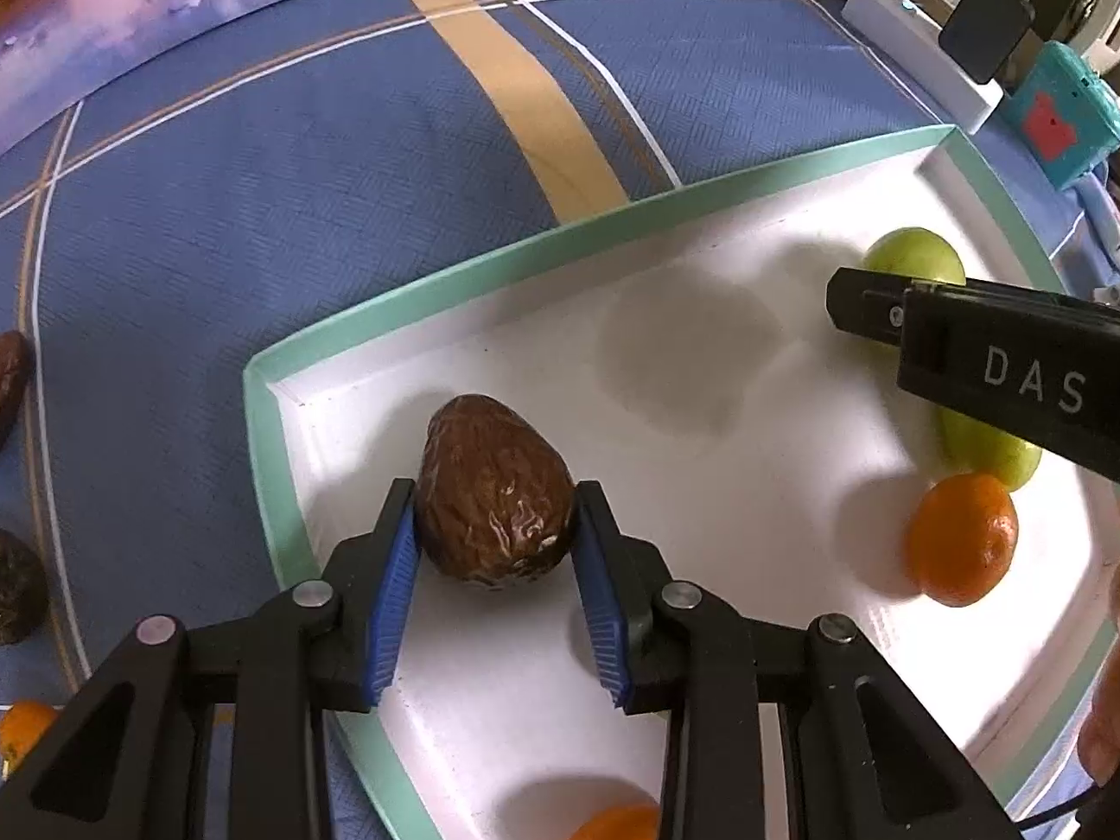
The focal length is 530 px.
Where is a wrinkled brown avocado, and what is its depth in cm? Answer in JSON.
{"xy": [495, 490], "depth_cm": 10.3}
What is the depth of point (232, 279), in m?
0.15
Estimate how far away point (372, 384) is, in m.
0.14
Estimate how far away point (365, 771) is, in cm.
8.1
